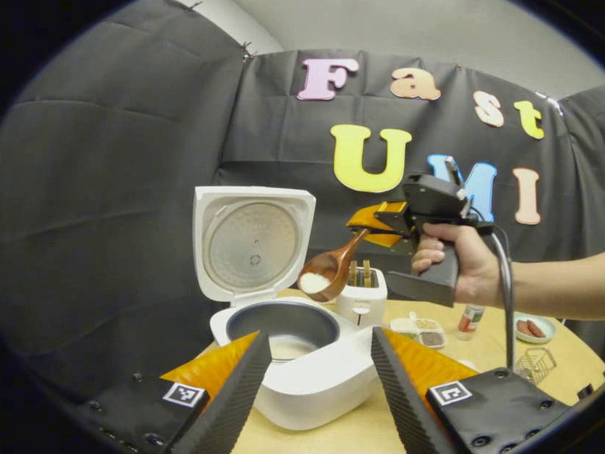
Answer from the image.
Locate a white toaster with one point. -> column 361, row 301
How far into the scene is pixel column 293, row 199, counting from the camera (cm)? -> 45.8
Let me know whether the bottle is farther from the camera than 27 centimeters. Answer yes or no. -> yes
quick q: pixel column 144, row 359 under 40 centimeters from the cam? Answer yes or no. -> no
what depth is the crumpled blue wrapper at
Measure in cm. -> no crumpled blue wrapper in view
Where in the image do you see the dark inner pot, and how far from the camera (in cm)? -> column 282, row 323, 49.6 centimeters
